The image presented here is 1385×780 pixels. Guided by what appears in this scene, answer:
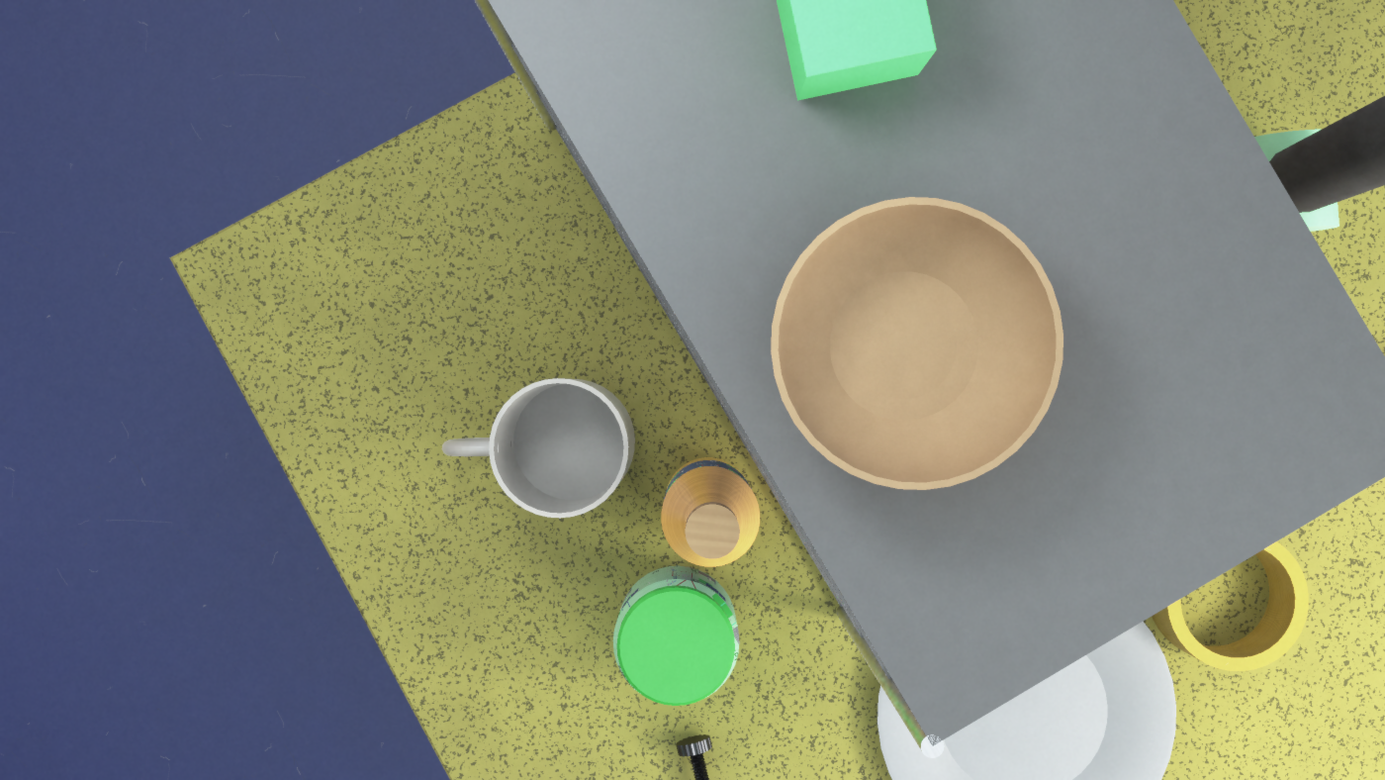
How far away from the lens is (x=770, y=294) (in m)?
0.70

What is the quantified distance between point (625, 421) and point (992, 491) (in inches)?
14.67

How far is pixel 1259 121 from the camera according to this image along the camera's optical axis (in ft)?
3.64

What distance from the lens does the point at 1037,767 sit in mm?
1108

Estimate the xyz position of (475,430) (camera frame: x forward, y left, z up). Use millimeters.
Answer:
(1111, 150, -28)

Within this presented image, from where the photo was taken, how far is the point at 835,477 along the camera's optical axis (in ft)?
2.30

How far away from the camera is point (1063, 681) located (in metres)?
1.11

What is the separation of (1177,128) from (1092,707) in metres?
0.53

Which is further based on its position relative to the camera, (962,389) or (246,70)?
(246,70)

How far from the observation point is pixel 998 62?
69.9cm

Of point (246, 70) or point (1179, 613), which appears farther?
point (246, 70)

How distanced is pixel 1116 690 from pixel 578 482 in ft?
1.30

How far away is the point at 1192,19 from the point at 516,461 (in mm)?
558

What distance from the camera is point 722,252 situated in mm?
699

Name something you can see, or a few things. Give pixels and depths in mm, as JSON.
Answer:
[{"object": "bottle", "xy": [709, 513], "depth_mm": 880}, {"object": "jar", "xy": [676, 635], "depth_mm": 1011}]

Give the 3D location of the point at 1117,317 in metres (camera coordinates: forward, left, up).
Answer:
(0.699, -0.185, 0.032)

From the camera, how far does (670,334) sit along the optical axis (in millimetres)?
1110

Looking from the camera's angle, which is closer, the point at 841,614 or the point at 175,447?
the point at 841,614
